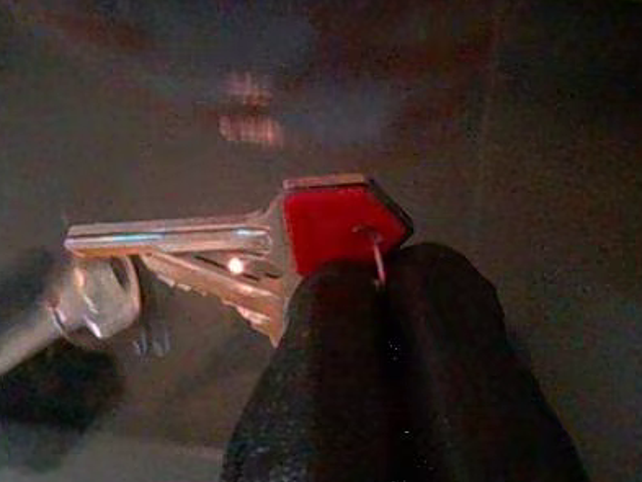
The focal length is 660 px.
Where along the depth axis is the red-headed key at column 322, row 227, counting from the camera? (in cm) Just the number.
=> 9.6
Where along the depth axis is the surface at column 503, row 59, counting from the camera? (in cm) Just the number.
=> 15.3
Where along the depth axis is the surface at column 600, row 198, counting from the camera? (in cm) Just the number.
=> 14.4
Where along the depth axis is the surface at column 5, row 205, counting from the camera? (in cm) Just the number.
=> 17.1
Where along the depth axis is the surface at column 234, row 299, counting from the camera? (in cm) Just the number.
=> 12.0
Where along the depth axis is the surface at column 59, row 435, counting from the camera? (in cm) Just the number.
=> 16.0
